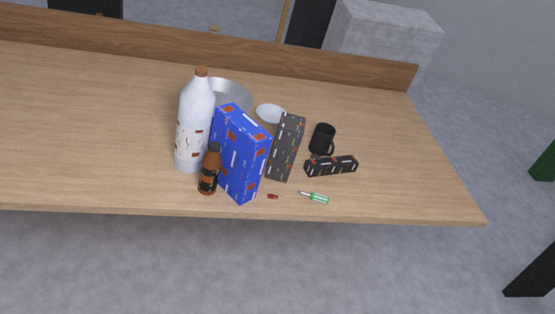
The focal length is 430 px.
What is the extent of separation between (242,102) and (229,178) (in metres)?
0.437

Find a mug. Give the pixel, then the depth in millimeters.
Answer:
[321,140], 1363 millimeters

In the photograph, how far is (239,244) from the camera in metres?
2.078

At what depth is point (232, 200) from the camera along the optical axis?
3.847ft

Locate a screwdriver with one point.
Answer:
(315, 197)

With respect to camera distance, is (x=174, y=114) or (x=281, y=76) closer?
(x=174, y=114)

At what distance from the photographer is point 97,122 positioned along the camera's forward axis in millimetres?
1276

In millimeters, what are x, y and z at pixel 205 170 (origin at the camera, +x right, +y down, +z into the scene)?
(-183, 34, 1107)

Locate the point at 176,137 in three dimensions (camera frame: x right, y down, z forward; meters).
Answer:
(-0.271, -0.053, 1.159)

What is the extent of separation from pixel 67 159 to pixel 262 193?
0.527 meters

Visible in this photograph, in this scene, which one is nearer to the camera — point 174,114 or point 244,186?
point 244,186

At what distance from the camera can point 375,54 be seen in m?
2.509

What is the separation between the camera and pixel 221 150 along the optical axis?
3.725 feet

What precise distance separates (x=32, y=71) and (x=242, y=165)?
807 mm

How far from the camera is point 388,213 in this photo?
4.200 feet

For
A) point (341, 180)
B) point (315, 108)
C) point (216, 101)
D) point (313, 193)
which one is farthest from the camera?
point (315, 108)

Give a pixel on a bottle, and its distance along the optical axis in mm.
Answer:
[210, 169], 1102 mm

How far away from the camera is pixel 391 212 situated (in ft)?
4.222

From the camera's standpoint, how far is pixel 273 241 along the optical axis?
2.141 meters

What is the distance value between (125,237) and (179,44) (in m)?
0.922
